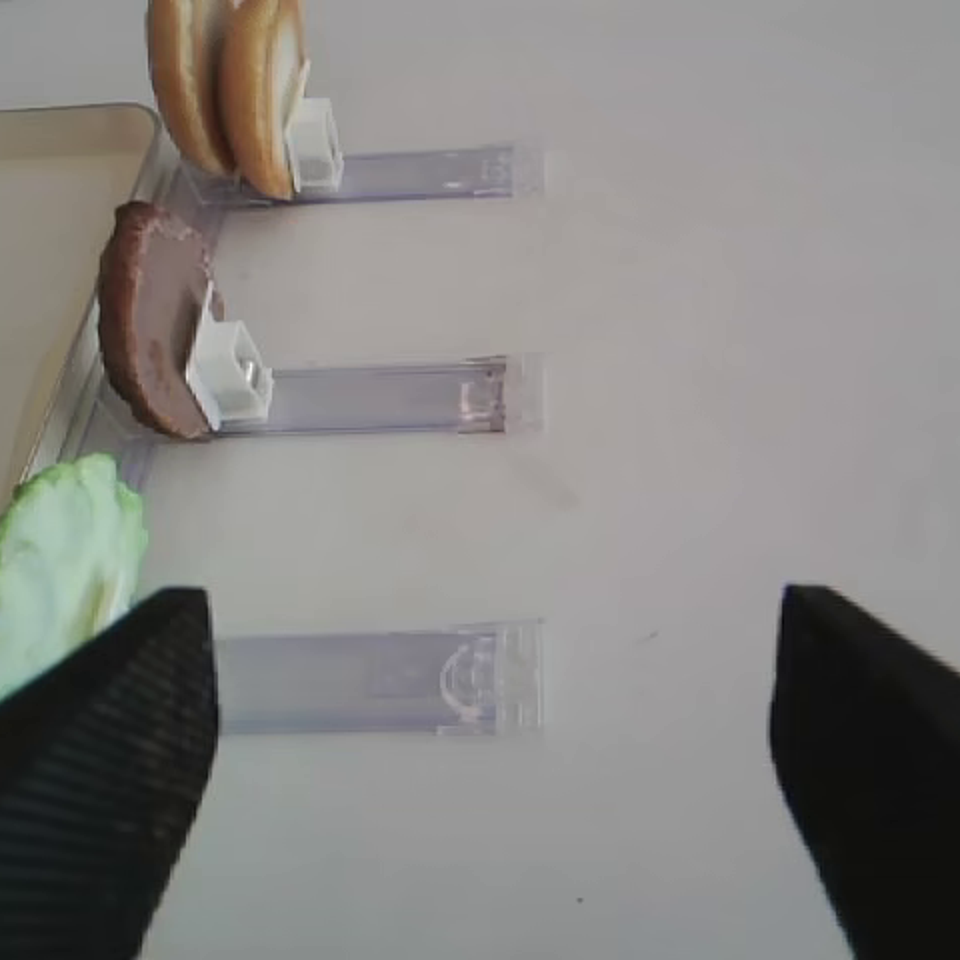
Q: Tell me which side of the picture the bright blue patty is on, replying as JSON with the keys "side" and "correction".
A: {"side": "left", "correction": "The patty is brown, not bright blue."}
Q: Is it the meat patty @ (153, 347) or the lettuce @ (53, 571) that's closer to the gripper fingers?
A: Between the lettuce @ (53, 571) and the meat patty @ (153, 347), the end-of-arm tool is nearest to the lettuce.
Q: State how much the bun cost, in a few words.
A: Can't tell from the photo.
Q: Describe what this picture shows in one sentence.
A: Two black gripper fingers reach over a pale surface where bun halves, a brown patty and a green lettuce-like leaf stand in a row by clear plastic strips, next to a tray-like object at the left edge.
